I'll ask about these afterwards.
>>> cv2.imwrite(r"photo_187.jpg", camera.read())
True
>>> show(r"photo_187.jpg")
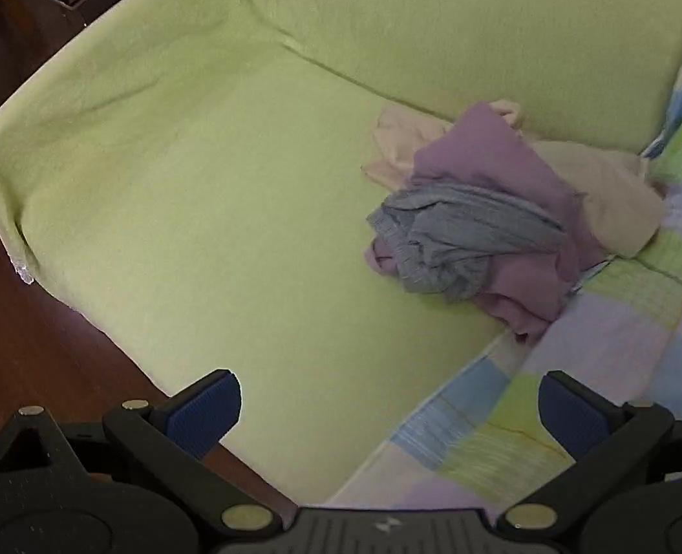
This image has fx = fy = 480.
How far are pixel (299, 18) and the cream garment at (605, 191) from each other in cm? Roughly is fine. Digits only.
54
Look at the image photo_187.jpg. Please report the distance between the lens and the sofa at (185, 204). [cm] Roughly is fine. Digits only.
63
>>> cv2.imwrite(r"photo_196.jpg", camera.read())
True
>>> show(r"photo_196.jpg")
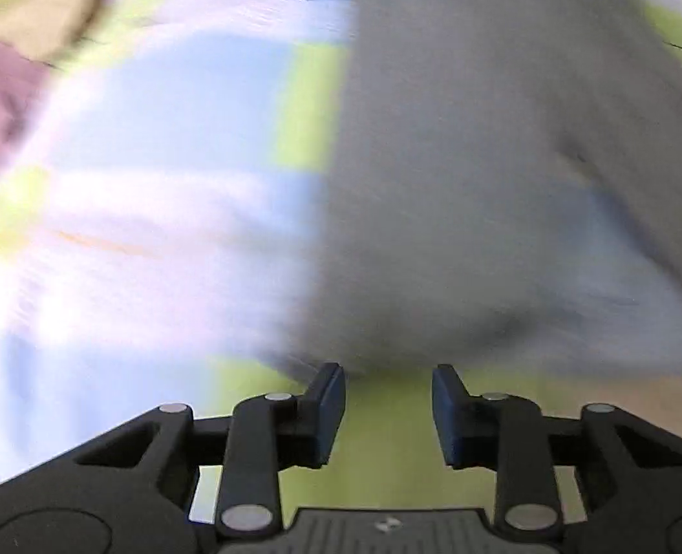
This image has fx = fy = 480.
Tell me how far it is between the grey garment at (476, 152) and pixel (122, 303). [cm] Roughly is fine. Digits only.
22
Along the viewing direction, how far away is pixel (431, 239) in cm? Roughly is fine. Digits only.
24
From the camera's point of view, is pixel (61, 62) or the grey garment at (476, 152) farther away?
pixel (61, 62)
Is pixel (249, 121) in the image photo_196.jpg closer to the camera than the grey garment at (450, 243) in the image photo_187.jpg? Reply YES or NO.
YES
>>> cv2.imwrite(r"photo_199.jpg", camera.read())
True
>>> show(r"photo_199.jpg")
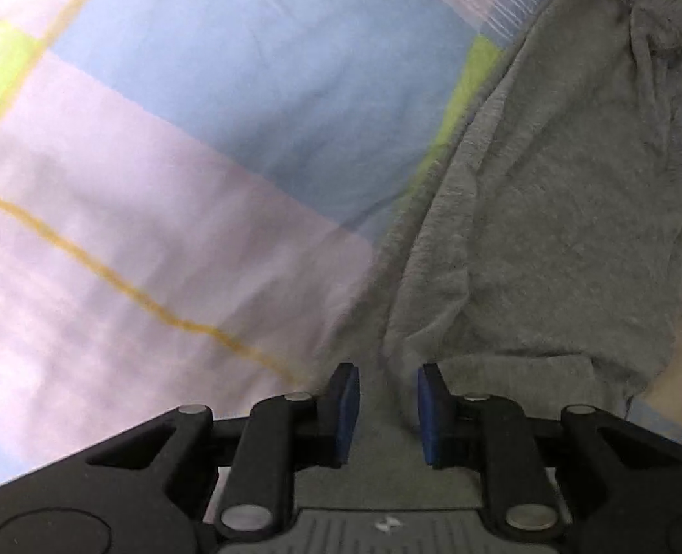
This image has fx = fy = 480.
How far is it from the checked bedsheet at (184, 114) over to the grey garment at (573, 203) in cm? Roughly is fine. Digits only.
17
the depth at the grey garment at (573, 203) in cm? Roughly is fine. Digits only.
20
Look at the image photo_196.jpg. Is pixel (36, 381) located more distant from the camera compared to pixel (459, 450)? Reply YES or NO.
YES
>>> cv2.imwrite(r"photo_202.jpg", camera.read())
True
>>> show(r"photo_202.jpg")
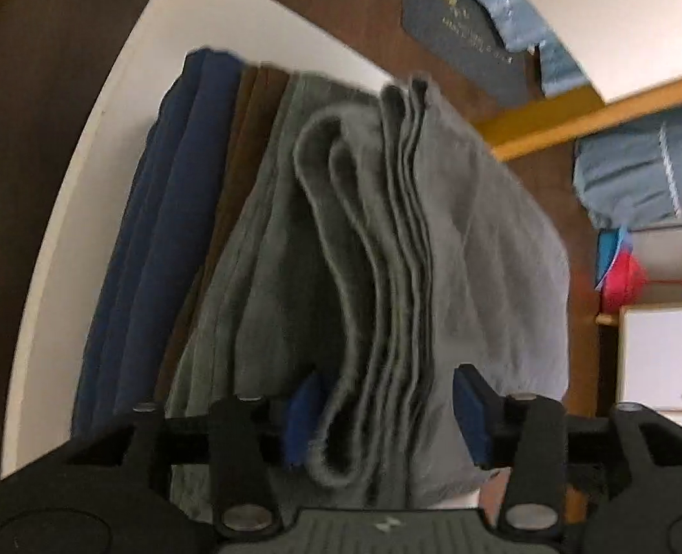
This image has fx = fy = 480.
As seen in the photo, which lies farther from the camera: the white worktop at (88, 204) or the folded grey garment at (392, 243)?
white worktop
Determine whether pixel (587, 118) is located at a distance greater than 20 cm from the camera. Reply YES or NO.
YES
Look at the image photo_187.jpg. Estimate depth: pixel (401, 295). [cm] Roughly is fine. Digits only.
55
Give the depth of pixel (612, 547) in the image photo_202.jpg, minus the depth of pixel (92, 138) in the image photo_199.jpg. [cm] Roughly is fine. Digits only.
-10
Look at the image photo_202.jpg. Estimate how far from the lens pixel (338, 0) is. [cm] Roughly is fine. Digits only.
86
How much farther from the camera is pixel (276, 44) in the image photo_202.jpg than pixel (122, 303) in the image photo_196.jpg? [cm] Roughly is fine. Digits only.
7
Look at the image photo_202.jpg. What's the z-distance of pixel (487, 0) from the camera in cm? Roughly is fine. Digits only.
114
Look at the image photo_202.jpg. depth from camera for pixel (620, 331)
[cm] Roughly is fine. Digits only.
150
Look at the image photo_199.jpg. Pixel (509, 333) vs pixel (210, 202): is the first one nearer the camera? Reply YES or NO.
NO
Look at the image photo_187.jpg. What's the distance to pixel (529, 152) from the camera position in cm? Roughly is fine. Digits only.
52
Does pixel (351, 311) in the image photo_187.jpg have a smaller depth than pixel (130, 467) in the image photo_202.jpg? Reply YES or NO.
NO
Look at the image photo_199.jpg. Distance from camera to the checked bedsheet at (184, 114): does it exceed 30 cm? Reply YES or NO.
NO
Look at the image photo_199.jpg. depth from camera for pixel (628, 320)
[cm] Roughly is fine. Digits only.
20
